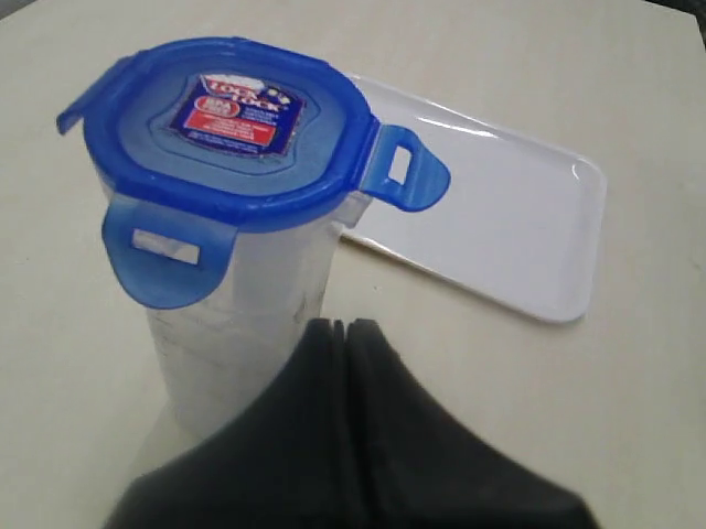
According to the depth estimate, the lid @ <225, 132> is 0.158 metres from the camera.
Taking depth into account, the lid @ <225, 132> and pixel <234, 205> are 0.030 metres apart.
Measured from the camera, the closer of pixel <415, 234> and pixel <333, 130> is pixel <333, 130>.
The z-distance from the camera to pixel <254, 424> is 0.075 metres.
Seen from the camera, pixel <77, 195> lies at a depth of 0.374 metres.
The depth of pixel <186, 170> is 0.145 metres.
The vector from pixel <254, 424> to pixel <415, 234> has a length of 0.320 metres.
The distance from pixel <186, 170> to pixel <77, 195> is 0.270 metres.
